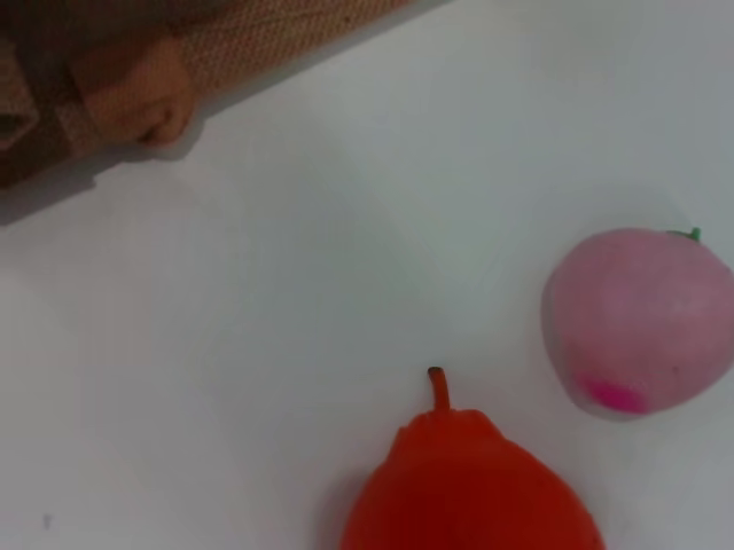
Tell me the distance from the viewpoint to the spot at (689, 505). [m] 0.270
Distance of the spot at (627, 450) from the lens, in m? 0.269
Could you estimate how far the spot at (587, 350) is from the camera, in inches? 9.5
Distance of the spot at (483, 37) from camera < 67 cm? yes
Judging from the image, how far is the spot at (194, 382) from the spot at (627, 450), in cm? 16.5
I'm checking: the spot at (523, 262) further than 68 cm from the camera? no
